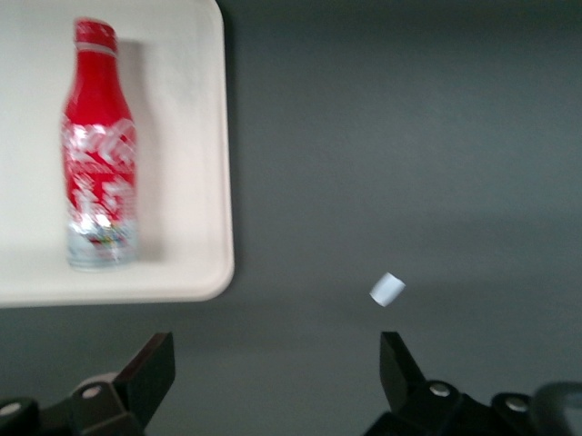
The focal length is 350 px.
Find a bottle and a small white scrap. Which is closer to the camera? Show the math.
Bottle: at (97, 129), depth ≈ 25.7 cm
Small white scrap: at (388, 288), depth ≈ 33.4 cm
Depths: 25.7 < 33.4
Answer: bottle
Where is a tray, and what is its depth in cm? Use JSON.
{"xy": [170, 41], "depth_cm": 29.6}
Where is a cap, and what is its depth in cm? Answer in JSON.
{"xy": [92, 31], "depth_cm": 26.2}
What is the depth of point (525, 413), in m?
0.085
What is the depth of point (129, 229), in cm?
28.4
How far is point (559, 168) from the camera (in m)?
0.326
